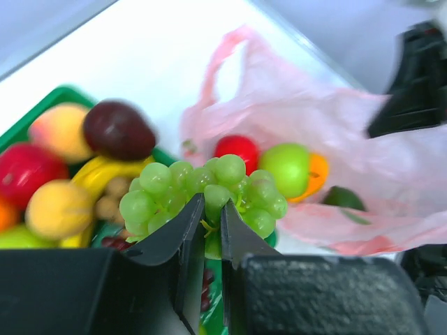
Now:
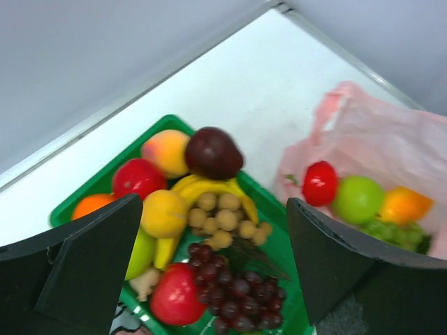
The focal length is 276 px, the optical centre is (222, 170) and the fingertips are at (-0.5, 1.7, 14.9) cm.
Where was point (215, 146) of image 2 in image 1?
[118, 123]
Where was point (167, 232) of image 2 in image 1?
[67, 232]
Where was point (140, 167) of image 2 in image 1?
[25, 156]
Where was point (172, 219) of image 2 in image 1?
[70, 217]
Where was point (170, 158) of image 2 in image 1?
[68, 140]
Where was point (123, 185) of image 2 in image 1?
[1, 181]
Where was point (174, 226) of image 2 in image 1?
[75, 224]
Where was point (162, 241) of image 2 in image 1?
[66, 241]
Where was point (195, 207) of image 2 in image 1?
[104, 196]
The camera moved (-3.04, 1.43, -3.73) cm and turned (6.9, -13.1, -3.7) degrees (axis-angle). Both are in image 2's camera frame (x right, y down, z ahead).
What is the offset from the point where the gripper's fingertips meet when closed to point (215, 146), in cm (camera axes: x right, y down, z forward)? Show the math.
Match in image 1: (118, 123)
Lens distortion: small
Without the rotation = (118, 123) rotated by (-6.9, 13.1, 3.7) degrees = (188, 154)
Disparity in x = 188 - 215 = -27 px
Pixels from centre = 188 - 222 = -34 px
Depth = (focal length * move right - pixels from centre * move ahead) / disparity = (276 * (-3.04) - (-34) * (-3.73)) / (-27) = (-839.04 - 126.82) / (-27) = -965.86 / (-27) = 35.8 cm
Right of the camera = (x - centre x) * depth / focal length = (215 - 222) * 35.8 / 276 = -0.9 cm
Down from the camera = (y - centre y) * depth / focal length = (146 - 170) * 35.8 / 276 = -3.1 cm
From the fingertips = (right, down, depth) - fingertips = (-0.9, -3.1, 35.8) - (-0.5, 1.7, 14.9) = (-0.4, -4.8, 20.9) cm
Would the fingertips close on that exact spot? no
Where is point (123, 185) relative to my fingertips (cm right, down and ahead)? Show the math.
Match in image 1: (1, 181)
Lens distortion: small
Without the rotation = (1, 181) rotated by (-6.9, 13.1, 3.7) degrees = (87, 200)
Disparity in x = 87 - 123 = -36 px
Pixels from centre = 87 - 222 = -135 px
Depth = (focal length * move right - pixels from centre * move ahead) / disparity = (276 * (-3.04) - (-135) * (-3.73)) / (-36) = (-839.04 - 503.55) / (-36) = -1342.59 / (-36) = 37.3 cm
Right of the camera = (x - centre x) * depth / focal length = (123 - 222) * 37.3 / 276 = -13.4 cm
Down from the camera = (y - centre y) * depth / focal length = (185 - 170) * 37.3 / 276 = 2.0 cm
From the fingertips = (right, down, depth) - fingertips = (-13.4, 2.0, 37.3) - (-0.5, 1.7, 14.9) = (-12.9, 0.3, 22.4) cm
Would the fingertips close on that exact spot? no
